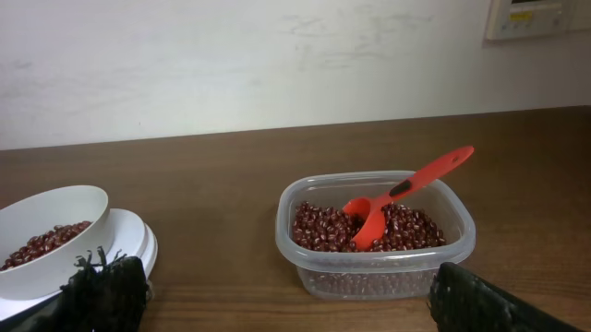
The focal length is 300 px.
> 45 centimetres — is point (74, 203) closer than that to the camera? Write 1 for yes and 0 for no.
1
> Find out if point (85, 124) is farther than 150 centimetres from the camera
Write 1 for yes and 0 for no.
0
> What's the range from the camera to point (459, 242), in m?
It's roughly 0.220 metres from the lens.
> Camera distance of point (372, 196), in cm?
The depth is 31.5 centimetres.
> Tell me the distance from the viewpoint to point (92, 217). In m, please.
0.322 metres.
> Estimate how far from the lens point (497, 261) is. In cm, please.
Its depth is about 28.8 centimetres.
